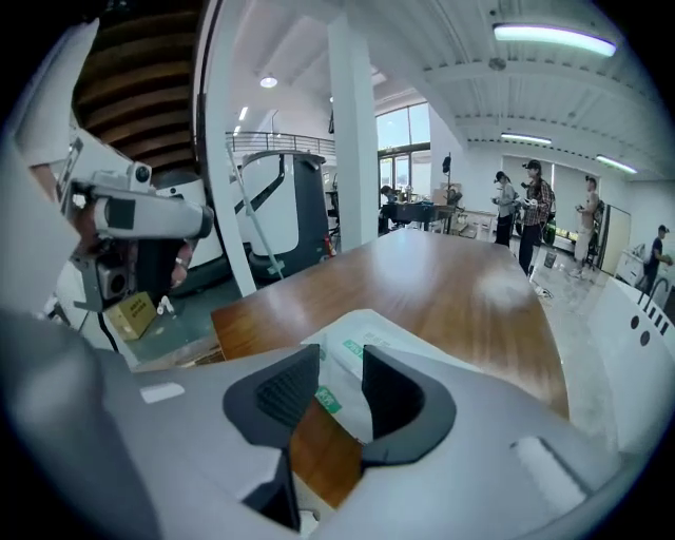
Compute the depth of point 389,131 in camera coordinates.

That's 5.158m.

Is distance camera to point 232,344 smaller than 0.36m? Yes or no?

yes

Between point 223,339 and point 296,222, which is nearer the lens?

That's point 223,339.

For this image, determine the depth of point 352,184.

Somewhere near 1.044m.

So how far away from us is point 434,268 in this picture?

Roughly 0.417m.

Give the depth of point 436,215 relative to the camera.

The depth is 1.338m.

